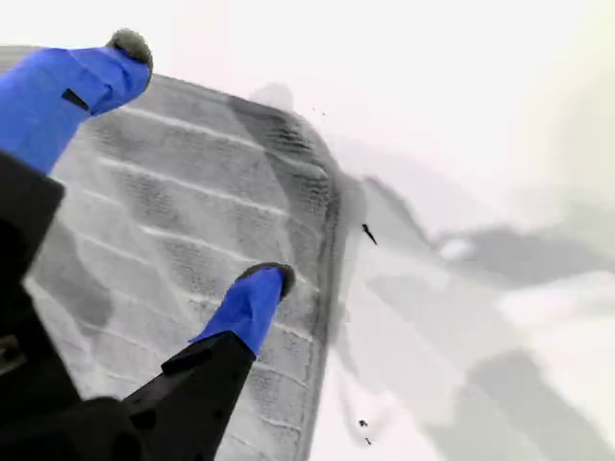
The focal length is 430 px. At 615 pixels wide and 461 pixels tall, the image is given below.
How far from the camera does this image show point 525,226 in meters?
0.139

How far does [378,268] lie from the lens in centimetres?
16.8

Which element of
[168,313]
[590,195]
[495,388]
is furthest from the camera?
[168,313]

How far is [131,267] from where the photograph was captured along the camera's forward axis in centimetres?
21.1

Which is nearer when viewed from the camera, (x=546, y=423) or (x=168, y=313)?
(x=546, y=423)

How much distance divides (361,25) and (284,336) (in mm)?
128

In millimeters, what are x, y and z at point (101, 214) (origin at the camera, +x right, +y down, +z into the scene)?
(-100, -7, 208)

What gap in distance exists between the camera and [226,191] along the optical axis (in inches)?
7.01

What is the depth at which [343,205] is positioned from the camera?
0.533ft

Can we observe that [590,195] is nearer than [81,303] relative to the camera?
Yes

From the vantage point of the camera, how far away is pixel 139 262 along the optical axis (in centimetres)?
20.8

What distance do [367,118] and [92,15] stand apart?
12.4cm

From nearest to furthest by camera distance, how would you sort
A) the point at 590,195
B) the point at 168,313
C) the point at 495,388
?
the point at 590,195 → the point at 495,388 → the point at 168,313

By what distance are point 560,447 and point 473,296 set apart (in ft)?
0.216

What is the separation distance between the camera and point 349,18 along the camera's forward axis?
0.138 m

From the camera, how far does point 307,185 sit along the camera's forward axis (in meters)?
0.164

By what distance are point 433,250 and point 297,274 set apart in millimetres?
56

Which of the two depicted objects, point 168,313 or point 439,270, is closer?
point 439,270

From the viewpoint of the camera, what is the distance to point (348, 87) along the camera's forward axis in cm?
14.6

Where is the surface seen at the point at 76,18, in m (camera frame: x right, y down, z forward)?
(-0.099, -0.089, 0.183)

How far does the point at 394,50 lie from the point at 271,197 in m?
0.069

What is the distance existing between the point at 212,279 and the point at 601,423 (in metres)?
0.157

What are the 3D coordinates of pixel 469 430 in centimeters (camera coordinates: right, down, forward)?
(6.3, 8.0, 17.4)
